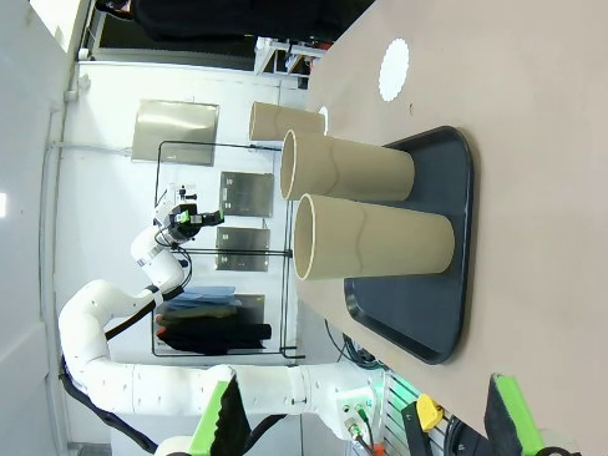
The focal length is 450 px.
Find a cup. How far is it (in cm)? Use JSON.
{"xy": [327, 166], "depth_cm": 51.0}
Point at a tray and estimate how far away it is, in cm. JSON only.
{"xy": [416, 312], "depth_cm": 54.8}
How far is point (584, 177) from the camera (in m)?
0.31
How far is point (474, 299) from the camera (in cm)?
44.3
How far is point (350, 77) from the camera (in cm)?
80.7
